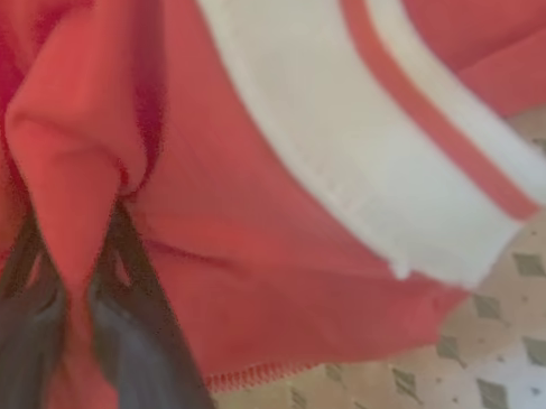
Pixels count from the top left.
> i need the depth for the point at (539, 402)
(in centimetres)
Maybe 13.1cm.
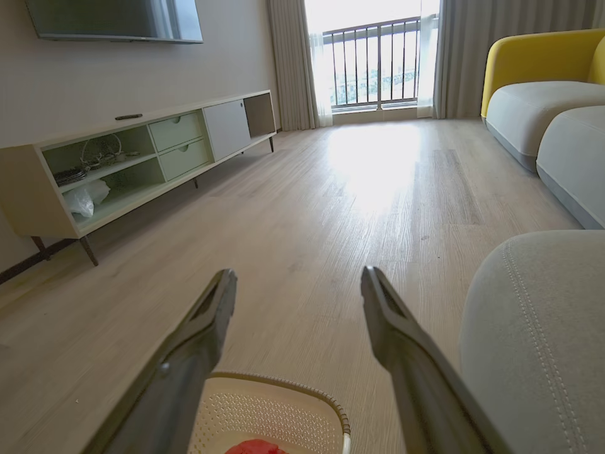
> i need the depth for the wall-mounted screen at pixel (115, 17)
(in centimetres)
Maybe 148.4cm.
